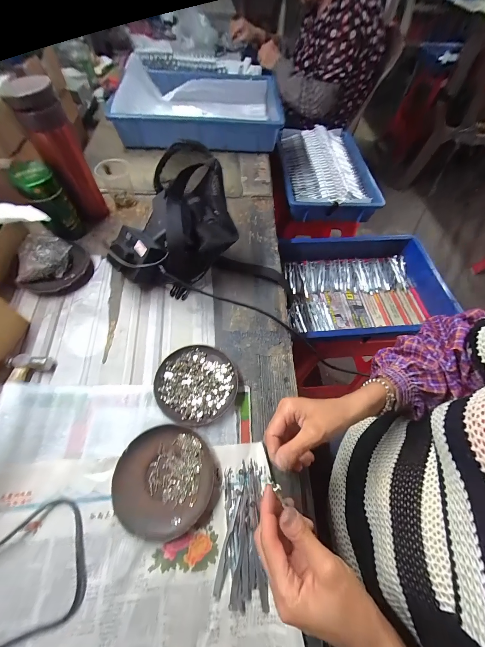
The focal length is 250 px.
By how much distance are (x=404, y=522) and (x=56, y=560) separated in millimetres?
388

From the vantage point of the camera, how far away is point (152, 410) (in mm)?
352

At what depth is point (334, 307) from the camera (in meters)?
0.641

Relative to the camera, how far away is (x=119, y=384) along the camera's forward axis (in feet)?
1.218

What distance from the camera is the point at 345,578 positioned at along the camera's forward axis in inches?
8.07

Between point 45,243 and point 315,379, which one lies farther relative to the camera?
point 315,379

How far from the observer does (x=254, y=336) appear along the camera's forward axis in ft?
1.388

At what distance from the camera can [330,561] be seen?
21.2 cm

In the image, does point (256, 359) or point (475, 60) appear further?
point (475, 60)

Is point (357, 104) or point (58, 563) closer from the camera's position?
point (58, 563)

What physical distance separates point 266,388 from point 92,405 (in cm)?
25.2

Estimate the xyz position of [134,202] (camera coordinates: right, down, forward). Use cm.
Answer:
(-23.9, -26.7, 55.5)

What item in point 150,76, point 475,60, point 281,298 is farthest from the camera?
point 475,60

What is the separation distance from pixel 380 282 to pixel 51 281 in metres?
0.747

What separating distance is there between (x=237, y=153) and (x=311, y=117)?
1.774 ft

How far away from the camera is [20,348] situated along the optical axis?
38.7 centimetres

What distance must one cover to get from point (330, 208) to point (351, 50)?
2.009 feet

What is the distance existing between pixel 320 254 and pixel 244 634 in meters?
0.699

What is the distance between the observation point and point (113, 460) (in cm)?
32.4

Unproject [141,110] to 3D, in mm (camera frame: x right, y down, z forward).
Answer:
(-297, -630, 743)

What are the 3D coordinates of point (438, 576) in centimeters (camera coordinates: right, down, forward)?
(19.3, 24.8, 24.7)

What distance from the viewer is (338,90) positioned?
92.7 centimetres

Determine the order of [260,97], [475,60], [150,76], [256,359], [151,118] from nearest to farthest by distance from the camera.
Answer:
[256,359]
[151,118]
[150,76]
[260,97]
[475,60]
